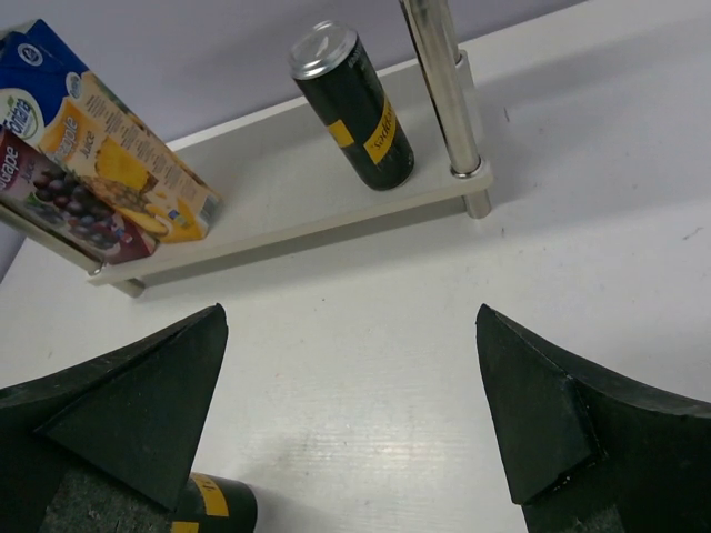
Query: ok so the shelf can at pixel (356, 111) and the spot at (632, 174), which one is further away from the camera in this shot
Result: Farther: the spot at (632, 174)
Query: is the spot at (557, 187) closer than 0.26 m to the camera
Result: no
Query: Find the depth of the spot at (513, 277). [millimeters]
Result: Its depth is about 392 mm.
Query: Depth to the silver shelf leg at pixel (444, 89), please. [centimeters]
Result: About 31.7 cm.
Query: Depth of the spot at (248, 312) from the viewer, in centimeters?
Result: About 49.2 cm.
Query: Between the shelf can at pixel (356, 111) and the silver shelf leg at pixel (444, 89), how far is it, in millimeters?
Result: approx 68 mm
